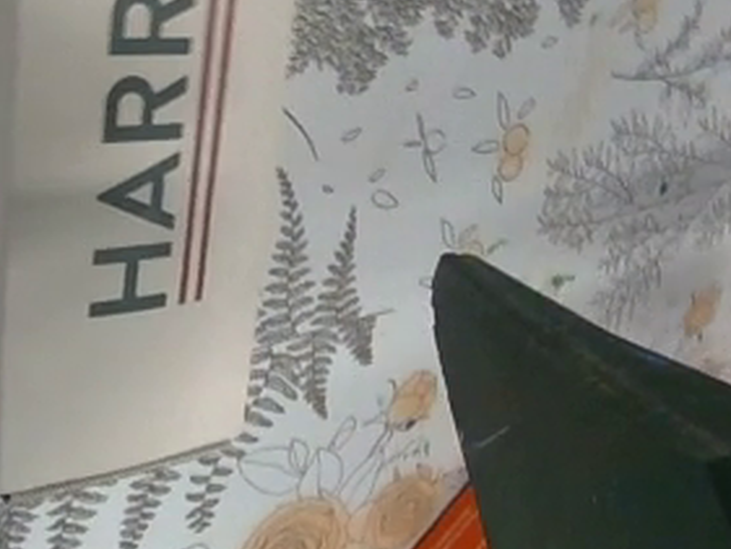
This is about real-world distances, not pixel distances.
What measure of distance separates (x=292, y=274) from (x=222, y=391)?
0.055 metres

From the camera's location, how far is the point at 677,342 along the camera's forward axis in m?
0.397

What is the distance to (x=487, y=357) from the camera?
0.133 metres

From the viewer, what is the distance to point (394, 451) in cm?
31.5

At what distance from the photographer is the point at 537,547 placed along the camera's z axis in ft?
0.388

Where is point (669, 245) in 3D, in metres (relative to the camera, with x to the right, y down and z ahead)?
(0.100, -0.011, 0.370)

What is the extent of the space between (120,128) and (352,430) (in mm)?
149

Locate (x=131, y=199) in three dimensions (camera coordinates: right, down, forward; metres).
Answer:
(-0.042, -0.013, 0.179)

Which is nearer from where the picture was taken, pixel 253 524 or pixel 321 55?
pixel 321 55

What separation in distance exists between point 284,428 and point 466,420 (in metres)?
0.144

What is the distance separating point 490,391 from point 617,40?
20.5 cm

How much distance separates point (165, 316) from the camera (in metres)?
0.195

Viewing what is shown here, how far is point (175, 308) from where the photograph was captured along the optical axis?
0.196 m

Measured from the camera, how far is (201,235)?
0.633 ft

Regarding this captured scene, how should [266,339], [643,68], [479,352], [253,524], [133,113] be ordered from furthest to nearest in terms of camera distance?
[643,68] → [253,524] → [266,339] → [133,113] → [479,352]

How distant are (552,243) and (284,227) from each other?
105 millimetres

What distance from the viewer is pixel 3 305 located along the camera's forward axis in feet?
0.565

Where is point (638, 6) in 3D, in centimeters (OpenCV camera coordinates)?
(7.9, -7.9, 31.1)

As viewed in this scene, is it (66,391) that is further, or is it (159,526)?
(159,526)

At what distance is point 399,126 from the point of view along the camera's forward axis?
26.6 cm

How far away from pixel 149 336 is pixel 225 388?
0.025 meters

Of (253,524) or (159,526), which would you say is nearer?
(159,526)

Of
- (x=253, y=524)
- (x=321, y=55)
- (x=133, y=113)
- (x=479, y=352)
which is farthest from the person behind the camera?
(x=253, y=524)
